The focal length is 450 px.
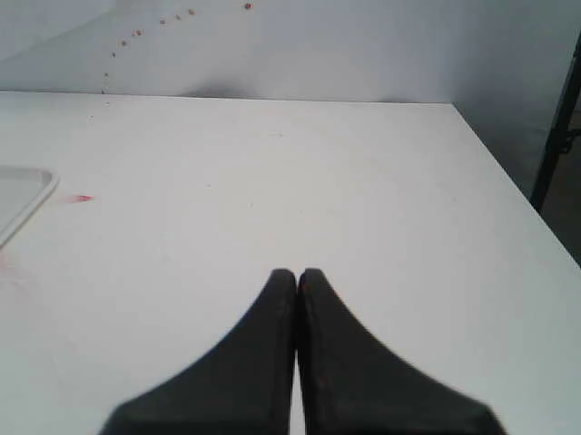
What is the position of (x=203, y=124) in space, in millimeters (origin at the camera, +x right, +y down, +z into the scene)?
(-123, -107, 642)

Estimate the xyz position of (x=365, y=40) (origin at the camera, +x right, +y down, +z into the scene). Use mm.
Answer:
(117, -247, 696)

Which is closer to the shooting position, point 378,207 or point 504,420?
point 504,420

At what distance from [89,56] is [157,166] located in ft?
0.897

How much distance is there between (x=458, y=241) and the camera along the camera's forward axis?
0.439 metres

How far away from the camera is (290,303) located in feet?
0.318

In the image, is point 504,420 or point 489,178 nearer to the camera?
point 504,420

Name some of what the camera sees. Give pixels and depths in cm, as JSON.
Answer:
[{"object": "dark stand", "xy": [560, 119], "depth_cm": 74.4}]

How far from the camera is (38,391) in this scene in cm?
28.9

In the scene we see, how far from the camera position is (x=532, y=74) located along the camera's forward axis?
2.341 ft

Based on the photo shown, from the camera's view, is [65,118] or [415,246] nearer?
[415,246]

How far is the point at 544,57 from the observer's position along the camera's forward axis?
0.699 m

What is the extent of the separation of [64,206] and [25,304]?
136mm

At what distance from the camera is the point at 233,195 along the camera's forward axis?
1.614 feet

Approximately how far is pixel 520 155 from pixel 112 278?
0.702 metres

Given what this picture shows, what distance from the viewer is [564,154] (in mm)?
785

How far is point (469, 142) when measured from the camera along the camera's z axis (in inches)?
24.68

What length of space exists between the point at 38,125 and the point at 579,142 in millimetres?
853
